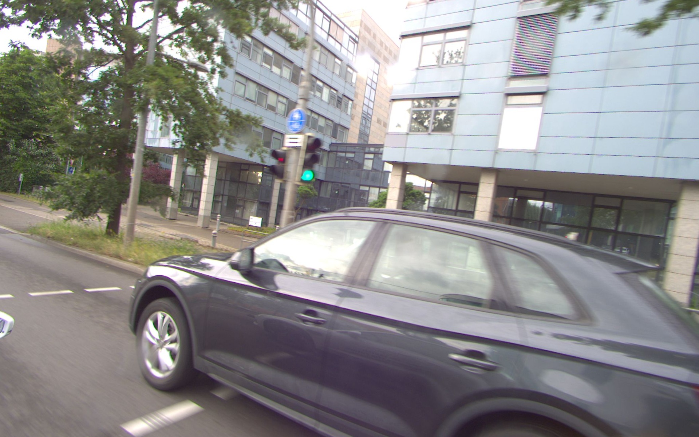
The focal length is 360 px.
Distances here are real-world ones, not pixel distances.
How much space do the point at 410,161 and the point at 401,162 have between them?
63 centimetres

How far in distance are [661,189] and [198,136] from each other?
19.0 m

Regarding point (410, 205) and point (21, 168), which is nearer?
point (410, 205)

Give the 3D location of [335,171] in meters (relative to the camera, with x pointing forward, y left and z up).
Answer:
(41.04, 1.83, 6.25)

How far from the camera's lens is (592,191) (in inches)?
784

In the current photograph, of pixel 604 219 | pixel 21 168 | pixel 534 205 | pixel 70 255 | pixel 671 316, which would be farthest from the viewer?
pixel 21 168

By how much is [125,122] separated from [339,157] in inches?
1200

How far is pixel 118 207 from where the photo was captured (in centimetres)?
1146

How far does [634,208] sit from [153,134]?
38529 mm

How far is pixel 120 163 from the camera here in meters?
11.4

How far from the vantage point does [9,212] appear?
1926 centimetres

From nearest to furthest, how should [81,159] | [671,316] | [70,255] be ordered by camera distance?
[671,316]
[70,255]
[81,159]

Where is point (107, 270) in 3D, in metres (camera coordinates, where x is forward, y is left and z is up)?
(7.63, 5.17, -0.86)

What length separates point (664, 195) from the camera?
1690 centimetres

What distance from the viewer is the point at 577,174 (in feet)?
50.1

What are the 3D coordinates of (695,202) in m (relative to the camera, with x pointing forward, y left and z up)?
(13.36, -12.81, 0.92)

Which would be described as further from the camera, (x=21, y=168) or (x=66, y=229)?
(x=21, y=168)

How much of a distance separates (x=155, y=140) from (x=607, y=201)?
35.8 m

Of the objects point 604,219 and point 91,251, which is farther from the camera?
point 604,219

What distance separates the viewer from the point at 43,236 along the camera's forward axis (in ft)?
35.1

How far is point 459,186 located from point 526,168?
26.1ft

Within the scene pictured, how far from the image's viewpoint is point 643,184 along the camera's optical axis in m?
15.3

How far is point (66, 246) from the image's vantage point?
952cm
